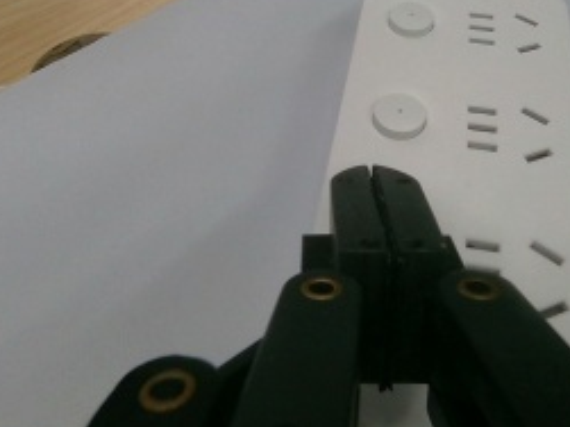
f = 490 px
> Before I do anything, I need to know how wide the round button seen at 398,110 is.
~0.014 m.
